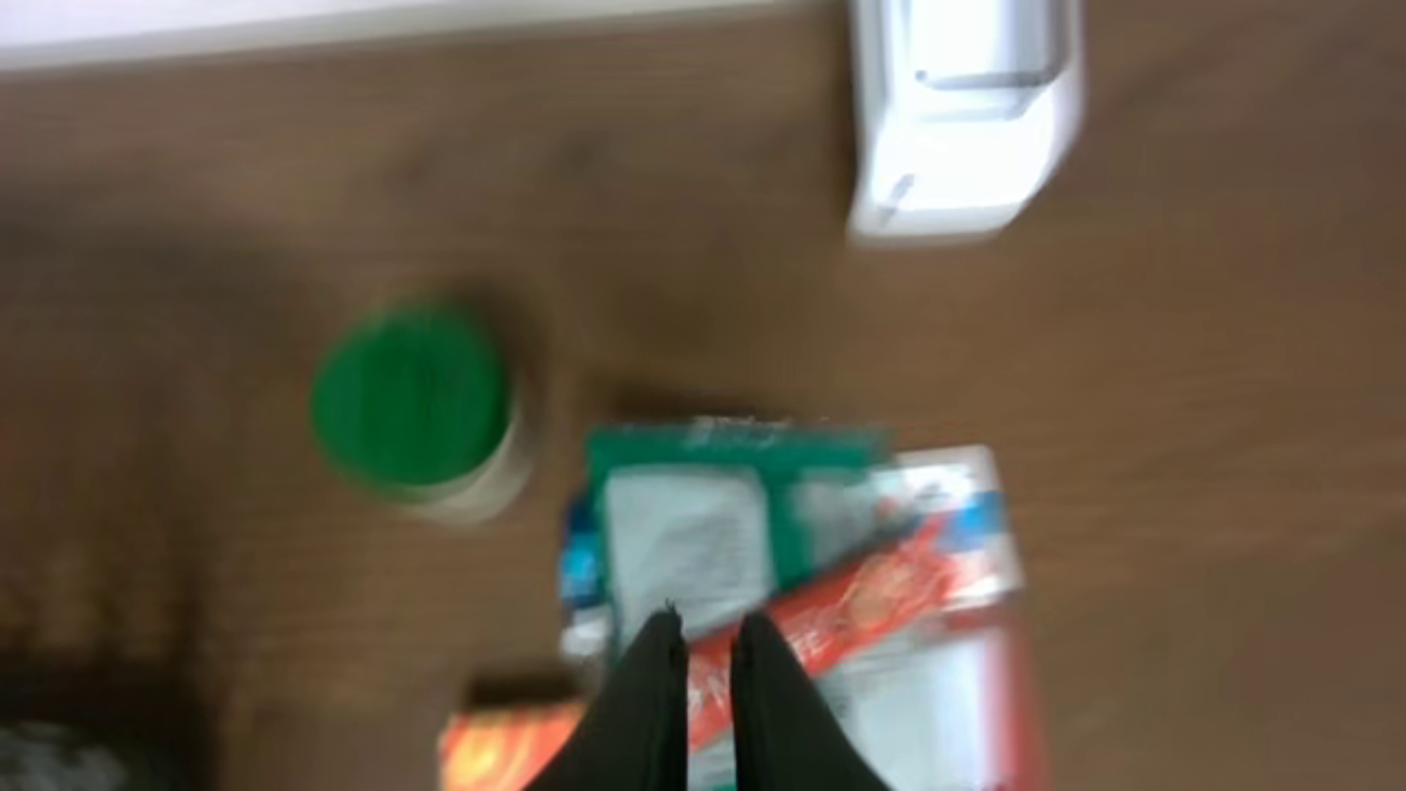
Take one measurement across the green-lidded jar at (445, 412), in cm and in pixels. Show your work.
Actual size ≈ 6.5 cm
Endpoints: (323, 445), (514, 394)
Size in the image = sqrt((514 - 323)^2 + (445 - 394)^2) = 198 px
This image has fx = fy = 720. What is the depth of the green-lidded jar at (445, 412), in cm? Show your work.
Depth = focal length * actual size / size in the image = 720 * 6.5 / 198 = 23.6 cm
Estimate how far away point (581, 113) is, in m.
0.40
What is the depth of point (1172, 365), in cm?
37.0
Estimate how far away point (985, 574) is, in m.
0.33
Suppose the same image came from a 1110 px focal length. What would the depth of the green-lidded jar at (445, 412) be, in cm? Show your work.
Depth = focal length * actual size / size in the image = 1110 * 6.5 / 198 = 36.4 cm
